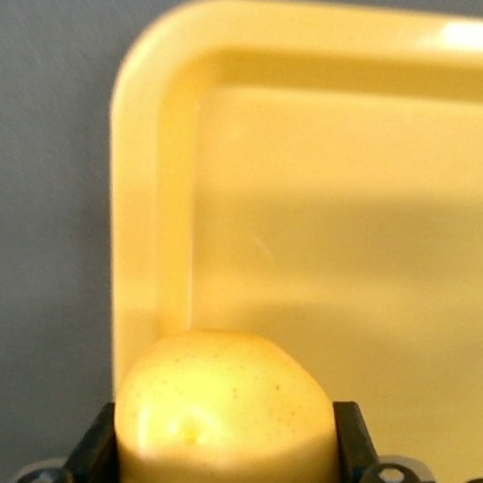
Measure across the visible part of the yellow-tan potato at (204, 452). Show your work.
True size ≈ 5.4 cm
Edge pixels: (119, 452), (337, 452)
Size in the image = 337 − 119 = 218 px
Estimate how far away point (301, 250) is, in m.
0.21
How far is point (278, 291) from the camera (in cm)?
21.5
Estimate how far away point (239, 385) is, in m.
0.13
